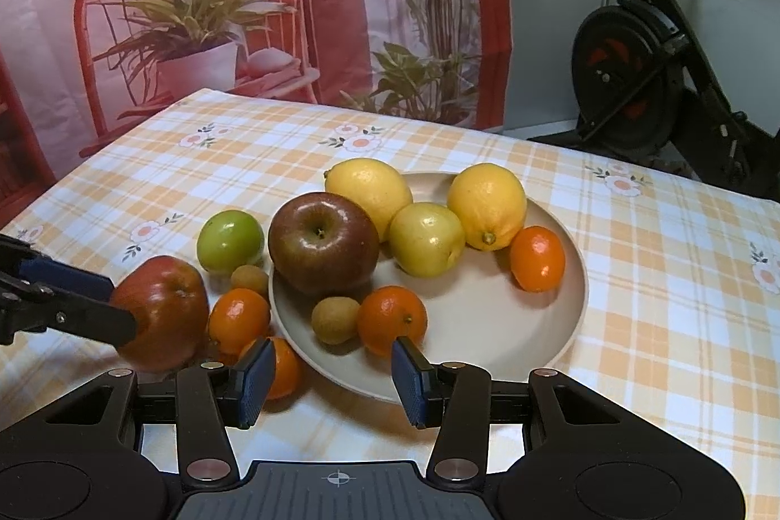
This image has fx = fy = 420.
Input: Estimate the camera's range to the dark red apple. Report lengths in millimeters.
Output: 227 mm.
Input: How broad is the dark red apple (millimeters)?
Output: 63 mm.
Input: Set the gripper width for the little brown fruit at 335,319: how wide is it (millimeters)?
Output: 25 mm.
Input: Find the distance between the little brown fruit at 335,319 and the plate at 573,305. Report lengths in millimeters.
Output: 137 mm.
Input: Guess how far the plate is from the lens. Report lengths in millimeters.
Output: 210 mm.
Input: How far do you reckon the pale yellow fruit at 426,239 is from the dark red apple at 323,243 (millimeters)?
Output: 61 mm.
